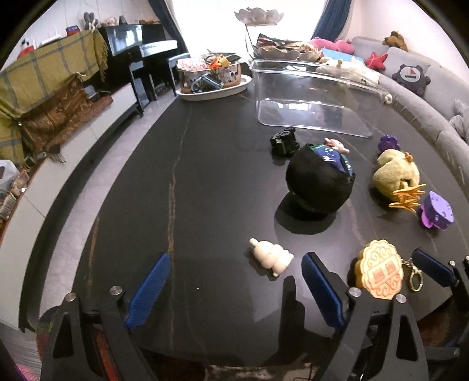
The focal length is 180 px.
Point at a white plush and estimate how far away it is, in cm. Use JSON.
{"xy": [274, 257], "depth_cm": 12.4}
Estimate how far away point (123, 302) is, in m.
0.060
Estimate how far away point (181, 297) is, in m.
0.128
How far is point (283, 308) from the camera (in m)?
0.115
